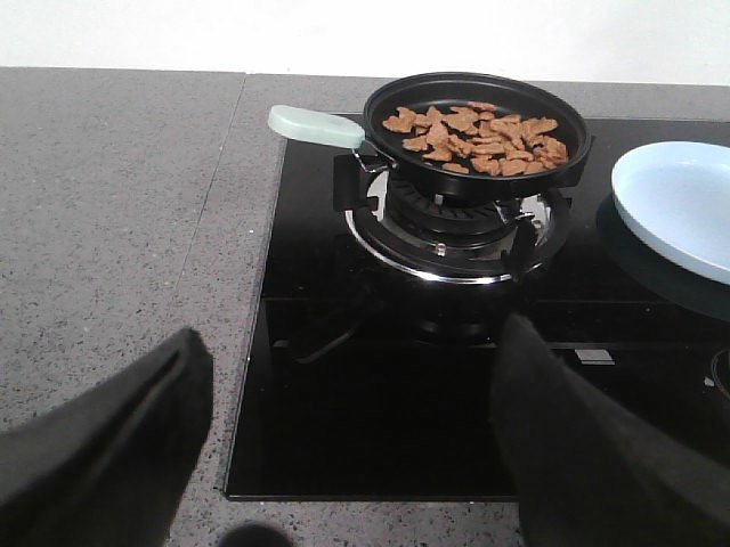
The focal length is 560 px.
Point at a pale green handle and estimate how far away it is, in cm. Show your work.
Pixel: (298, 124)
Opposite edges: (268, 118), (364, 136)
Size in the image = √((364 − 268)² + (136 − 118)²) = 98 px
True size ≈ 6.2 cm
Distance from the camera = focal length × true size ÷ size in the image = 560 × 6.2 ÷ 98 = 35.4 cm
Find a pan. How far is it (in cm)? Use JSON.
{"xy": [445, 90], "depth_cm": 47.6}
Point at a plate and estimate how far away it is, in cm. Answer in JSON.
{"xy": [670, 185], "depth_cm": 49.3}
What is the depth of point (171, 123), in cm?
57.7
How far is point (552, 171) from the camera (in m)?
0.362
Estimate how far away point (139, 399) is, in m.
0.084
